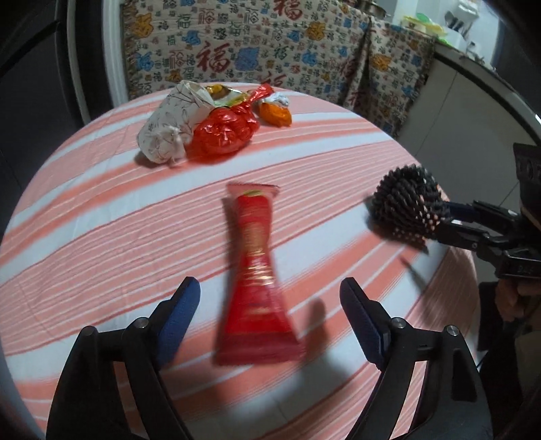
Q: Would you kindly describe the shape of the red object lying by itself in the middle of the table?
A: It is long and narrow, flaring out wider toward the end nearest the camera.
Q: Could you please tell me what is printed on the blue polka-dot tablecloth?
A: It's striped, in reddish-pink and white.
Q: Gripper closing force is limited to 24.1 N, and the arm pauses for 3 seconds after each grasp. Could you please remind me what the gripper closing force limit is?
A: 24.1 N
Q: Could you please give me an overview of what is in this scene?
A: A table with reddish-pink and white stripes has a long red object lying in the middle and a cluster of crumpled, colourful wrapper-like items near the far edge. Black gripper fingers reach in from the bottom, and another black gripper on the right holds a dark, crinkled item. Behind the table is a patterned fabric with floral and character-like designs.
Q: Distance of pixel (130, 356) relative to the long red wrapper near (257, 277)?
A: 7.4 cm
